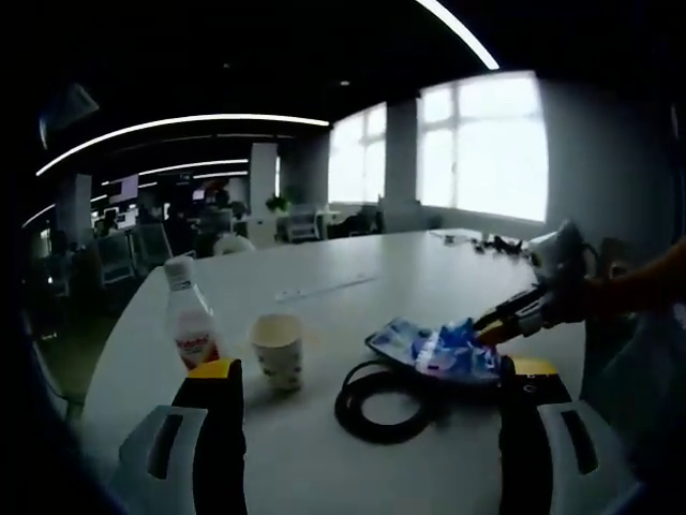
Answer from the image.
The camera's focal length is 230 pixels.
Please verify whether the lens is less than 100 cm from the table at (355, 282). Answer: yep
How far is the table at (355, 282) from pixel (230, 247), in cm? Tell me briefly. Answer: From the table at (355, 282) to pixel (230, 247) it is 199.2 cm.
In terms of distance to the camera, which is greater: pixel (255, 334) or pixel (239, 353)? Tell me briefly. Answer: Given pixel (255, 334) and pixel (239, 353), the farther one from the lens is pixel (239, 353).
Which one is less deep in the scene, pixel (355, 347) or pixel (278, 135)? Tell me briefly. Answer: Measured from the camera, the closer of pixel (355, 347) and pixel (278, 135) is pixel (355, 347).
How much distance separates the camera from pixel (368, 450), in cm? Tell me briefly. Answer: The camera is separated from pixel (368, 450) by 16.7 cm.
